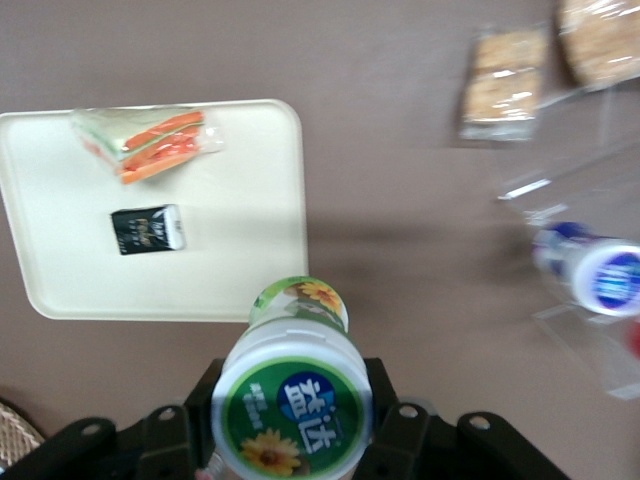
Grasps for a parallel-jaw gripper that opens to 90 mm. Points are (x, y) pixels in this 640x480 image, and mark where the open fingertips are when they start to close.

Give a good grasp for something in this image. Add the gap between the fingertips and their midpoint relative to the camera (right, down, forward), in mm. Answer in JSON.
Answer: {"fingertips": [[146, 256], [156, 196]], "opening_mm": 79, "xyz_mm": [-213, -17, 472]}

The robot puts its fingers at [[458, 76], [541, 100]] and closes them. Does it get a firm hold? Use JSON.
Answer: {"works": true}

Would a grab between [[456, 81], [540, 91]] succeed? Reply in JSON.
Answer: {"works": true}

